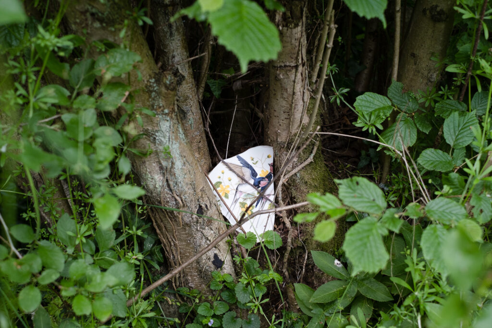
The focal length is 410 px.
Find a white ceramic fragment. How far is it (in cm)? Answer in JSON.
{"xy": [244, 190], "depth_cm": 69.8}
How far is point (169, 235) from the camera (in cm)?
62.2
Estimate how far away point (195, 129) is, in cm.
64.9
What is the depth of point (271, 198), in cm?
68.0
